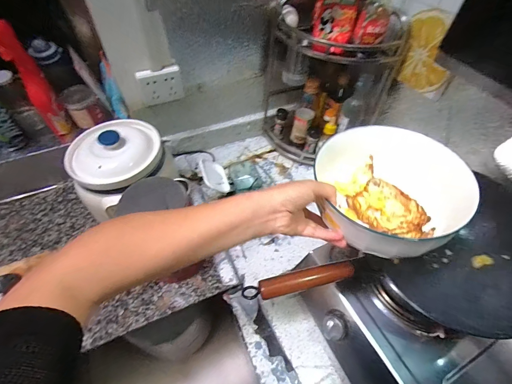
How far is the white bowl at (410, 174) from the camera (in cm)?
38.6
